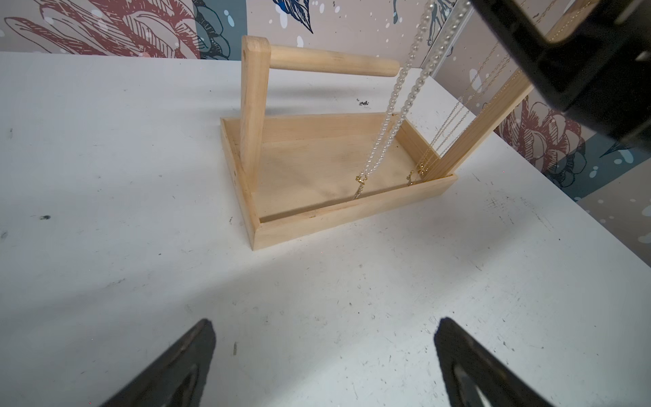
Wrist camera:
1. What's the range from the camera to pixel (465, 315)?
Around 25.3 cm.
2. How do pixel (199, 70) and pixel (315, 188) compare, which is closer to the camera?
The closer one is pixel (315, 188).
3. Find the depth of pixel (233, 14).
Roughly 40.0 cm.
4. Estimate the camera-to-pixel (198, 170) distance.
Pixel (198, 170) sits about 26.4 cm away.
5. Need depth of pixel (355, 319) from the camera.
Its depth is about 21.8 cm.
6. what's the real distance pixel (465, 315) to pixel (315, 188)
About 21.9 cm.
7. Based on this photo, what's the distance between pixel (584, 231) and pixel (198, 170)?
They're about 65.4 cm apart.
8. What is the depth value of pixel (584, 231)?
Somewhere near 42.4 cm.
